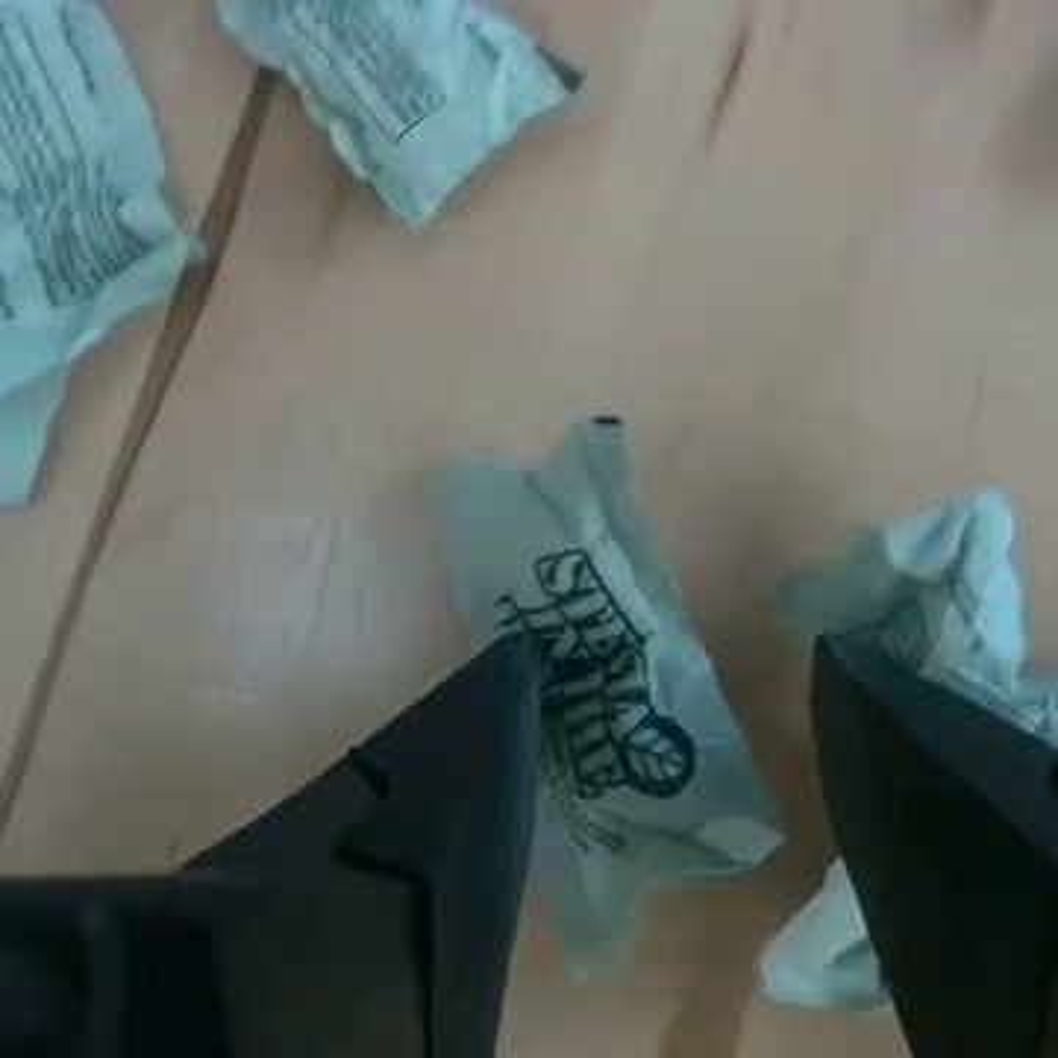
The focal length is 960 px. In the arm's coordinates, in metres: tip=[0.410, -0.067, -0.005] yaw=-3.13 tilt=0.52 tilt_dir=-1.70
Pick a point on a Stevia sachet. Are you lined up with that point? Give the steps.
Stevia sachet: pixel (606, 721)
Going straight down, the gripper lands at: (695, 687)
Gap right in the picture ≈ -0.011 m
Gap up in the picture ≈ -0.003 m
Picture right, in the arm's axes = (cos(yaw), sin(yaw)) = (cos(-3.13), sin(-3.13)) = (-1.000, -0.012)
Picture up, in the arm's axes = (-sin(yaw), cos(yaw)) = (0.012, -1.000)
Move = gap right × picture right + gap up × picture up = -0.011 × (-1.000, -0.012) + (-0.003) × (0.012, -1.000) = (0.011, 0.003) m
New position = tip + move = (0.410, -0.067) + (0.011, 0.003) = (0.421, -0.064) m
Distance to move = √(0.011² + 0.003²) = 0.011 m
Lined up (within 0.02 m)? 0.011 < 0.02, so yes
